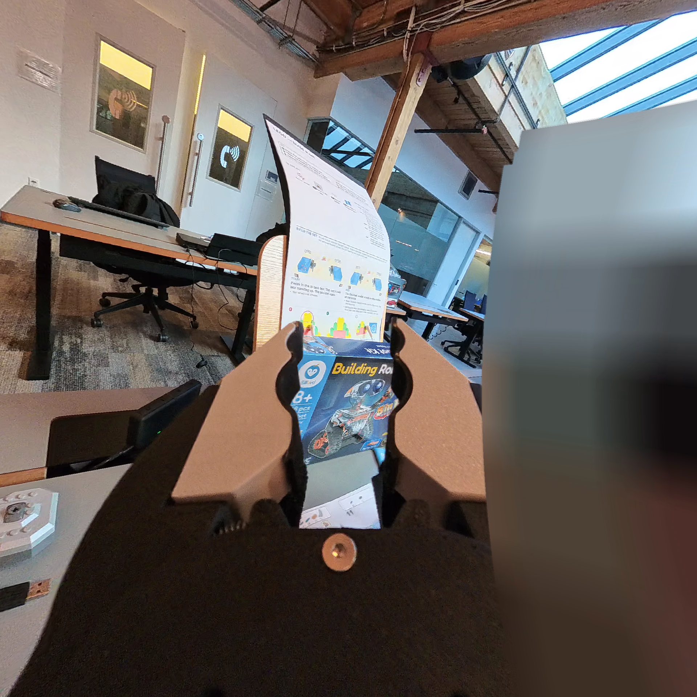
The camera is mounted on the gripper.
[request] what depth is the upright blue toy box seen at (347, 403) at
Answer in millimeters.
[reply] It's 473 millimeters away.
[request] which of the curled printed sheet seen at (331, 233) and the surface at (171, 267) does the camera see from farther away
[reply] Looks like the surface at (171, 267).
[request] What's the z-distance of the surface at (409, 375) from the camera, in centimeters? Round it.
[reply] Estimated at 10 centimeters.
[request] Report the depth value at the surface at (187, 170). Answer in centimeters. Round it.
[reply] Roughly 357 centimeters from the viewpoint.
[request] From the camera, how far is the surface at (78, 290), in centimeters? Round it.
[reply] I'd estimate 228 centimeters.
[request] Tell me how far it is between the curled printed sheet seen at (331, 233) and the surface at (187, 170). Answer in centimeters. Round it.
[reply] Around 412 centimeters.
